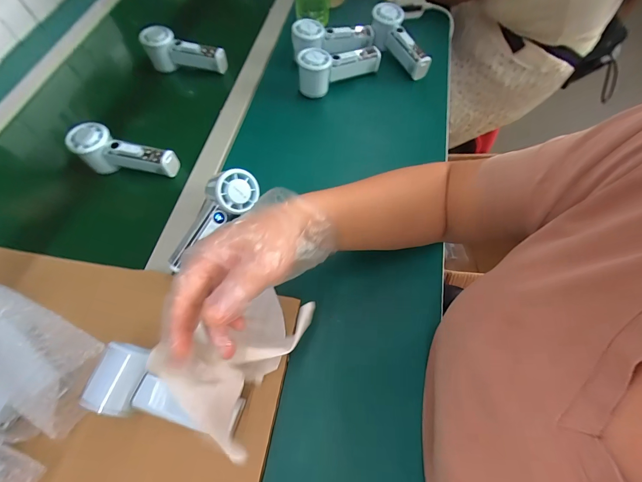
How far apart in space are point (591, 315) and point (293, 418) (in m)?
0.314

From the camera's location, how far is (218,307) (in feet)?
0.666

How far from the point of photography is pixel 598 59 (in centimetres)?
71.5

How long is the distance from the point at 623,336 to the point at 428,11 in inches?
28.77

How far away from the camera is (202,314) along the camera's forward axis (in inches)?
7.82

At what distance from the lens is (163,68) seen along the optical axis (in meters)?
0.599

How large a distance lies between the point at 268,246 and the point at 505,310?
18.2 cm

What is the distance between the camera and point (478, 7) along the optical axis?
0.681 m

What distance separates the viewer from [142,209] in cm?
51.7

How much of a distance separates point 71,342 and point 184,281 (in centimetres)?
20.2

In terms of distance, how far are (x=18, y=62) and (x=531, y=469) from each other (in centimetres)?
108.8

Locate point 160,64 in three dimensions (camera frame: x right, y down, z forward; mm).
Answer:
(-316, -345, 592)

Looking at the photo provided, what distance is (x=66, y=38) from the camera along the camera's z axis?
778mm

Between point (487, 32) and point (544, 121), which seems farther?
point (544, 121)

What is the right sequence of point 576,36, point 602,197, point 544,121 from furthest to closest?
point 544,121, point 576,36, point 602,197

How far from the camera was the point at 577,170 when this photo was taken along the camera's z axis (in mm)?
222

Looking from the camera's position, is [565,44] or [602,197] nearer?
[602,197]

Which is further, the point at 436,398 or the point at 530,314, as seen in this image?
the point at 436,398

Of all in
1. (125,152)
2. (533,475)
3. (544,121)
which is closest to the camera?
(533,475)

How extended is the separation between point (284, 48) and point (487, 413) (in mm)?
599

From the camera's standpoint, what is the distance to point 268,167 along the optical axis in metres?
0.687

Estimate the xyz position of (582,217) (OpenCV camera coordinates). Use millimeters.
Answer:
(183, -17, 213)

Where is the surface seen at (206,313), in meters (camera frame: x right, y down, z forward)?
(-0.076, 0.048, 0.199)
